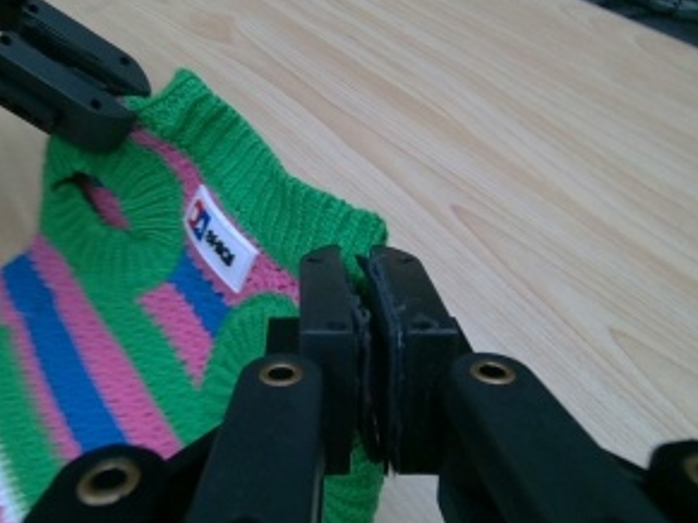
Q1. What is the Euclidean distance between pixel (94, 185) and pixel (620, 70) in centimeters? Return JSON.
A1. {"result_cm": 27.0}

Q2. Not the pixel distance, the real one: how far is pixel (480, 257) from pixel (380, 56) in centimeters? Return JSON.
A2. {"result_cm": 14.4}

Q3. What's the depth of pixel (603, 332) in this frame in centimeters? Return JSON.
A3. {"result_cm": 19.6}

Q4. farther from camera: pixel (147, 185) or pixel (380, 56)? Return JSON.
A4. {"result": "pixel (380, 56)"}

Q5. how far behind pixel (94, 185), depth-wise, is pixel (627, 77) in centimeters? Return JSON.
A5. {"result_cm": 9.6}

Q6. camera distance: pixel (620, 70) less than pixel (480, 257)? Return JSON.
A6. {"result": false}

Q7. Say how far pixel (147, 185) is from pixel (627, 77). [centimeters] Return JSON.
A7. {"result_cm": 25.2}

